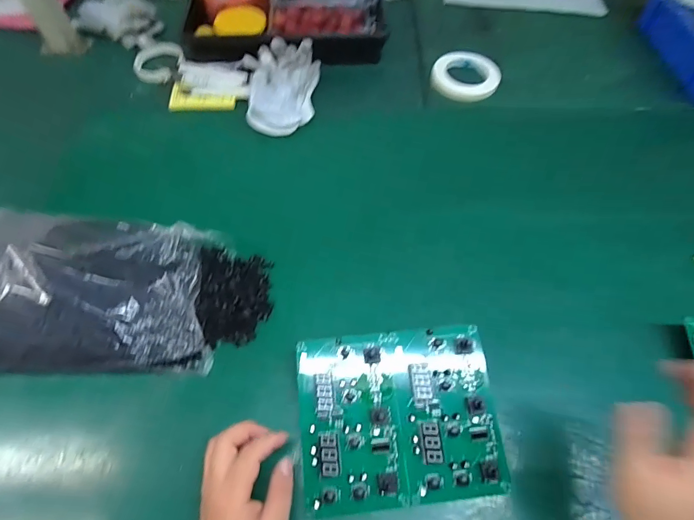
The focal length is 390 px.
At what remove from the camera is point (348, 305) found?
718mm

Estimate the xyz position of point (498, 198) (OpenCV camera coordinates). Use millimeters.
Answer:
(253, -103, 649)

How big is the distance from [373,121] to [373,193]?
0.134m

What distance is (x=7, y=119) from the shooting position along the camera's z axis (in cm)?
96.1

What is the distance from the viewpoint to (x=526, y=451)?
0.515 m

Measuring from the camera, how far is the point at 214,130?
2.213 feet

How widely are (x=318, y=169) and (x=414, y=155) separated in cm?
17.8

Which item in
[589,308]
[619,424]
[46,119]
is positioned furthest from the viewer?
[46,119]

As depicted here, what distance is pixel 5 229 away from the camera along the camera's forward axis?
0.434 metres

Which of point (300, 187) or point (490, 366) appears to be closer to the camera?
point (490, 366)

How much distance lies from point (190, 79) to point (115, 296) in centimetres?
43.0

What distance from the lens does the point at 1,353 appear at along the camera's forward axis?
40.8 cm

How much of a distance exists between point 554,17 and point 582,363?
0.756m

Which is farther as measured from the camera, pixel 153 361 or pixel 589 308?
pixel 589 308

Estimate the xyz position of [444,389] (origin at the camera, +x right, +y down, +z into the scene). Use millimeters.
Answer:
(101, 135, 405)

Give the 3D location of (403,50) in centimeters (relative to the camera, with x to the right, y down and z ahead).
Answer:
(10.8, -39.9, 74.0)

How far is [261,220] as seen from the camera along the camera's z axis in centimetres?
71.4

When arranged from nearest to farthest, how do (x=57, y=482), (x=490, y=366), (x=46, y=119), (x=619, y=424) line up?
(x=619, y=424) < (x=57, y=482) < (x=490, y=366) < (x=46, y=119)

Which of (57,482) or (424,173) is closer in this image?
(57,482)

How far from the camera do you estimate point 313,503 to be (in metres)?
0.372

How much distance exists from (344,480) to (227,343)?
19.6 centimetres

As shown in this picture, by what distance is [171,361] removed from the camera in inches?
16.95

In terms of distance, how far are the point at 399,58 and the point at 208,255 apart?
0.522 metres
